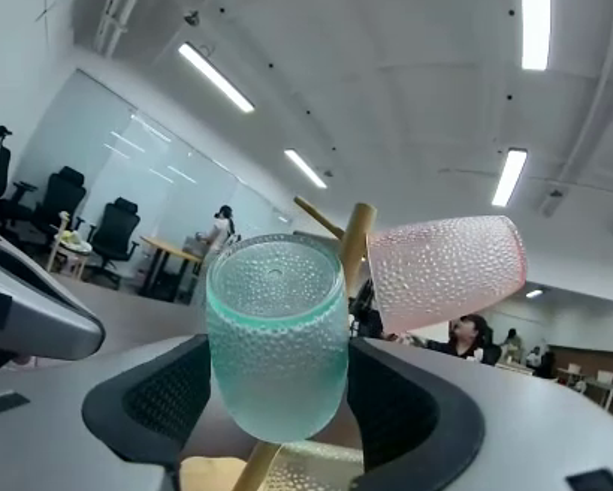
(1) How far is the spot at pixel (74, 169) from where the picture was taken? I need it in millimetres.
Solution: 1890 mm, roughly.
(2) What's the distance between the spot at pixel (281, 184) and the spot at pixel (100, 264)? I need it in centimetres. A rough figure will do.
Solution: About 387 cm apart.
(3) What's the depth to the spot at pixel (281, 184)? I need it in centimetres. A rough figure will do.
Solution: 505 cm or so.
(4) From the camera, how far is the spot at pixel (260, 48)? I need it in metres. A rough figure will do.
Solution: It's about 2.47 m away.
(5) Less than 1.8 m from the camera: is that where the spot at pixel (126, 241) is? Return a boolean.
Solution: False
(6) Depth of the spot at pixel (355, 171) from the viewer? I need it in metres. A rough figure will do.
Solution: Around 4.86 m.
